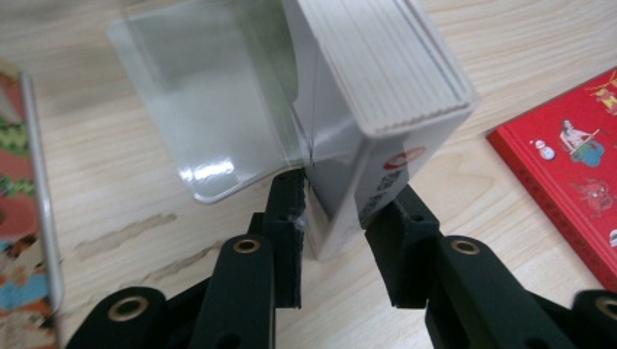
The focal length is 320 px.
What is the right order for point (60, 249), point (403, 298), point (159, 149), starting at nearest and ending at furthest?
point (403, 298) → point (60, 249) → point (159, 149)

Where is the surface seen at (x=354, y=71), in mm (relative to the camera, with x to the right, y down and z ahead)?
(8, -17, 52)

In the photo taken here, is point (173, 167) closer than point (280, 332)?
No

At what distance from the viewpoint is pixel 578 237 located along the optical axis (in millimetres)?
173

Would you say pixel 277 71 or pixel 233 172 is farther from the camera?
pixel 277 71

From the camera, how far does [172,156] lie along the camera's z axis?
0.17m

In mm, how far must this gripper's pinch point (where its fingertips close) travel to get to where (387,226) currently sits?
30

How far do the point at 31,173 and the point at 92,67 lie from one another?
0.231ft

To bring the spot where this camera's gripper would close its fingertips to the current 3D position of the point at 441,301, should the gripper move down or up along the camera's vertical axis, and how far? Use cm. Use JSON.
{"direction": "down", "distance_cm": 2.3}

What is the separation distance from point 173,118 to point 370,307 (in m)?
0.14

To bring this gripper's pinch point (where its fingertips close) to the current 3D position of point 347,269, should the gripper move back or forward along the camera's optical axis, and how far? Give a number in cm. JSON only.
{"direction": "forward", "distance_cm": 4.3}

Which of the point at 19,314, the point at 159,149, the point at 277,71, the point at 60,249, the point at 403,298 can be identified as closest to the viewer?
the point at 403,298

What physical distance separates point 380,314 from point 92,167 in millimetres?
160

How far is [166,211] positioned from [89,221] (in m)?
0.04

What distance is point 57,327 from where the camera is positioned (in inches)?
5.09

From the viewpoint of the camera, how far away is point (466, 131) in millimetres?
201

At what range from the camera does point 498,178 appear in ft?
0.62

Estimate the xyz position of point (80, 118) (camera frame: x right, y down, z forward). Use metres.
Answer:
(-0.122, -0.030, 0.168)

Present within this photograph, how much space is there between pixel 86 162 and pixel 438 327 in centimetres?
17.2

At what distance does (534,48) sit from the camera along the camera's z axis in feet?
0.81

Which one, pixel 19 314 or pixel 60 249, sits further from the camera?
pixel 60 249

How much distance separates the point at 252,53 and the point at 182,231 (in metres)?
0.12

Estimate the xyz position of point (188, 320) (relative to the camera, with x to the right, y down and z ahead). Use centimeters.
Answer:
(-2.5, 3.0, 6.5)

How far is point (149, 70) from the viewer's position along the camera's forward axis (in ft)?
0.61

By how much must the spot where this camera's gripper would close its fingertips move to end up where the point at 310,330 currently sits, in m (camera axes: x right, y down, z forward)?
(-0.009, 0.065, 0.030)

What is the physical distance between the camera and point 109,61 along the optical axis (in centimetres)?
18.4

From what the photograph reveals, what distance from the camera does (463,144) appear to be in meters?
0.20
